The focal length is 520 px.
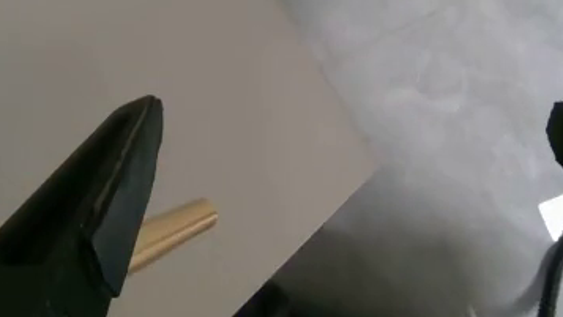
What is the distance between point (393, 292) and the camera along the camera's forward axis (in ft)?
2.429

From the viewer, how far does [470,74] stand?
66.5 centimetres

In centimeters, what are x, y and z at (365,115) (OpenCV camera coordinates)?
(11.9, -6.1, 72.3)

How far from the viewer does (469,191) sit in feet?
2.247

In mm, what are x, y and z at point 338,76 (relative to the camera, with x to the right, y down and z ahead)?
(82, -118, 731)

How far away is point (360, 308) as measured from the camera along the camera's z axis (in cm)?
77.0

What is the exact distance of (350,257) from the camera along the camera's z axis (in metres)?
0.757

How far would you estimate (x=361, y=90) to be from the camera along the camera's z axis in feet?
2.355

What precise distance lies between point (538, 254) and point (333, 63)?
0.379m

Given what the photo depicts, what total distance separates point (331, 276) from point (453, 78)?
335 millimetres

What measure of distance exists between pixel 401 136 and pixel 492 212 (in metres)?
0.158

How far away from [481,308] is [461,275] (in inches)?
2.09

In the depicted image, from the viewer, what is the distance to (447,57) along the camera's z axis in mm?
672

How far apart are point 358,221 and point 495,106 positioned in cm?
24.8

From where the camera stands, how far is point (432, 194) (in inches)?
27.71

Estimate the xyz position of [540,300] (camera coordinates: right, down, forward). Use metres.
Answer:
(0.350, 0.192, 0.685)

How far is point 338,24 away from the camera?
2.352 feet

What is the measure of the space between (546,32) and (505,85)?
0.276ft
